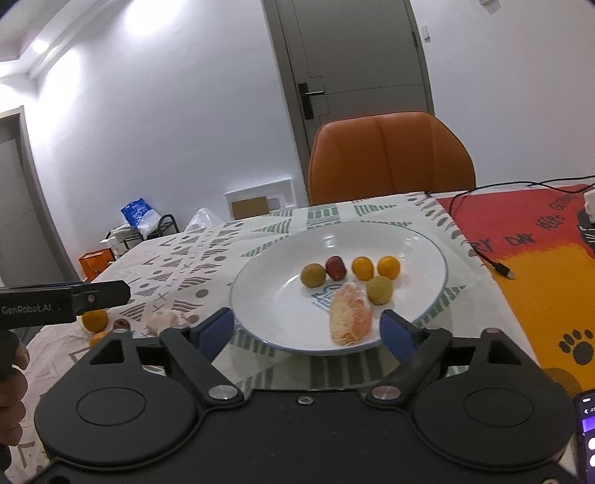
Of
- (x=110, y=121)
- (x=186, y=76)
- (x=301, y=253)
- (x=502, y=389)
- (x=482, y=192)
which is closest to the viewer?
(x=502, y=389)

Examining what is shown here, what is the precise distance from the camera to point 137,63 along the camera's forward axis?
1390 millimetres

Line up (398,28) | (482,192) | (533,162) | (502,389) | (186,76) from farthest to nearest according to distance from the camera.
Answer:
(186,76) > (398,28) > (533,162) > (482,192) > (502,389)

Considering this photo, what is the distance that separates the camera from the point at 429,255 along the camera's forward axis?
0.835ft

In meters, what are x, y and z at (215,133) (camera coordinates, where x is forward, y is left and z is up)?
(1.625, 0.579, 0.721)

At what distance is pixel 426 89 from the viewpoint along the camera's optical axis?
1391 mm

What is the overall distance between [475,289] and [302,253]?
19.9cm

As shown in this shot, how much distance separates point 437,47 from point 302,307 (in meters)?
1.549

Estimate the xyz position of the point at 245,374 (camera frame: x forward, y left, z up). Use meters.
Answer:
(0.210, 0.050, -0.107)

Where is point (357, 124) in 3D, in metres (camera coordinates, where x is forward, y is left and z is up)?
(0.740, -0.152, 0.348)

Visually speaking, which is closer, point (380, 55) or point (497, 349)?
point (497, 349)

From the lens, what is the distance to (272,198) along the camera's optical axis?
5.794 feet

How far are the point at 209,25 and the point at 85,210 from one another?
1879mm

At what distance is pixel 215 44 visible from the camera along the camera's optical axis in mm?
1350

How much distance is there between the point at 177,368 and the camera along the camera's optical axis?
0.067 meters

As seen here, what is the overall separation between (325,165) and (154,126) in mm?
1565

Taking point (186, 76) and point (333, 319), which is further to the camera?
point (186, 76)

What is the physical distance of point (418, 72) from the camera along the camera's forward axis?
1348 mm

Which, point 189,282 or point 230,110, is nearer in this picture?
point 189,282

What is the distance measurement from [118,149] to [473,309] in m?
2.307

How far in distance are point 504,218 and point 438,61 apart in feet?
4.284

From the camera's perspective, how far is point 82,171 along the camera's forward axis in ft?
5.794

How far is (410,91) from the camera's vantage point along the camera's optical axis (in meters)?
1.410
